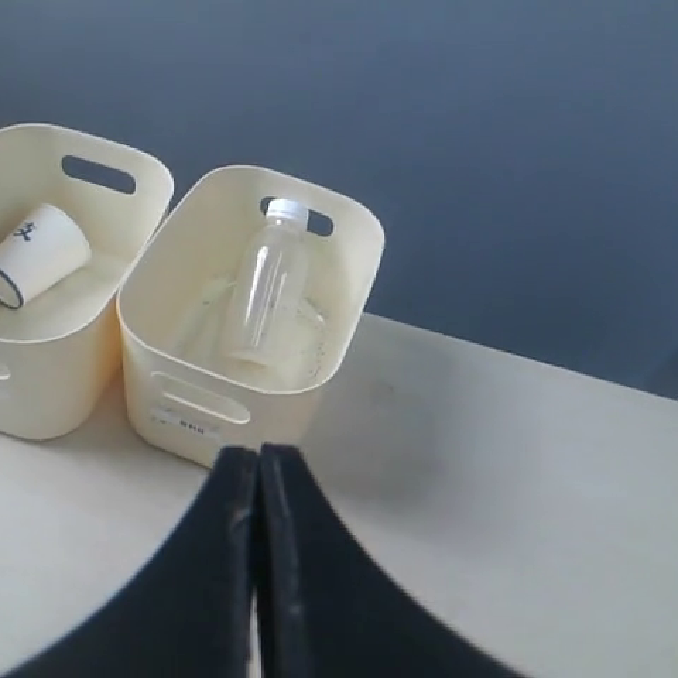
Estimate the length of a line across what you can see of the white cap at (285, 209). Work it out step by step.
Physical span: about 3.7 cm
Edge pixels: (269, 205), (308, 215)
Apparent span = sqrt((308 - 269)^2 + (215 - 205)^2) = 40 px
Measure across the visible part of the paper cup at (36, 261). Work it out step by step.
Physical span: about 6.1 cm
Edge pixels: (10, 234), (56, 282)
Apparent span = sqrt((56 - 10)^2 + (282 - 234)^2) = 66 px
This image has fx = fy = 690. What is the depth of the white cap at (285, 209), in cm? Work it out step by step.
Depth = focal length * physical span / apparent span = 690 * 3.7 / 40 = 63.8 cm
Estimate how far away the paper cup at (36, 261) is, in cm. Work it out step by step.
Depth = focal length * physical span / apparent span = 690 * 6.1 / 66 = 63.8 cm
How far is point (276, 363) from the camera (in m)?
0.65
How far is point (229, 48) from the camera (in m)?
0.92
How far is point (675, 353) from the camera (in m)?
1.07
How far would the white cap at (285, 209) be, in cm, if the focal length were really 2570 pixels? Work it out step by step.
Depth = focal length * physical span / apparent span = 2570 * 3.7 / 40 = 237.7 cm
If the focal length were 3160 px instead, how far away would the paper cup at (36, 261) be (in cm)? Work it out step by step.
Depth = focal length * physical span / apparent span = 3160 * 6.1 / 66 = 292.1 cm
